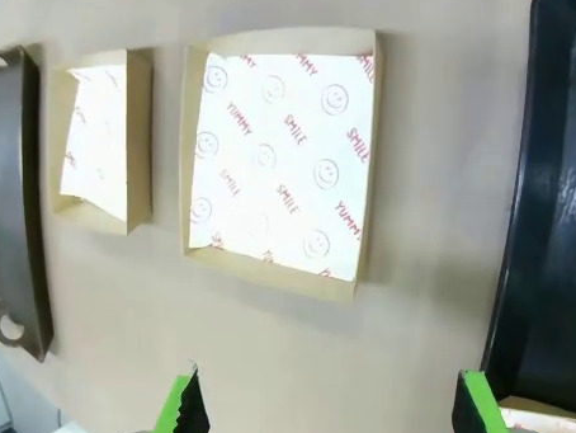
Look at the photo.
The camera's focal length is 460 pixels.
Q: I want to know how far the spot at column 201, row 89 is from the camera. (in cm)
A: 30.0 centimeters
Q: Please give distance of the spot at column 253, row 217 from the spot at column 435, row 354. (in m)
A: 0.147 meters
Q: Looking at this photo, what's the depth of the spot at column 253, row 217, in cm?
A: 30.8 centimeters
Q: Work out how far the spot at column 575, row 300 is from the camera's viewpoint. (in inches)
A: 7.7 inches
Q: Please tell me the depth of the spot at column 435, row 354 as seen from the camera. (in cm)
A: 25.0 centimeters
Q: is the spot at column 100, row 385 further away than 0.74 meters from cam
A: nope
